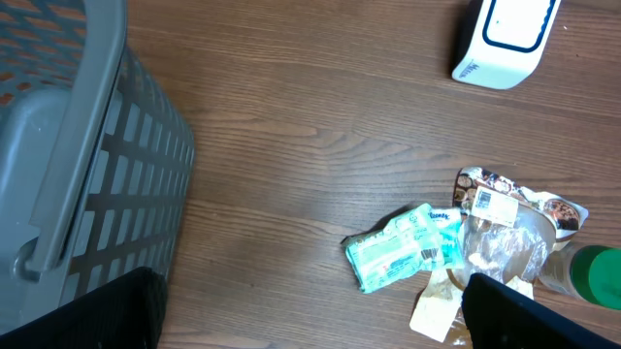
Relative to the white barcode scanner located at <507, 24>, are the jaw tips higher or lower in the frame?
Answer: Lower.
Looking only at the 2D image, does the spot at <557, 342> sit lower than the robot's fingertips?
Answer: Yes.
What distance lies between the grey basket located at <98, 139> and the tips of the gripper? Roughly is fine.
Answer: 13 cm.
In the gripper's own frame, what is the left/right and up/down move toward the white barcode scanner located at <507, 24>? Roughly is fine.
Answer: Right: 24 cm, then up: 7 cm.
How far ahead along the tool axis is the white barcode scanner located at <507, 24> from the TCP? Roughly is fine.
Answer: 35 cm.
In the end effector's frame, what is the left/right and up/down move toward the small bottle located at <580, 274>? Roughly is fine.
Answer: Right: 30 cm, then down: 18 cm.
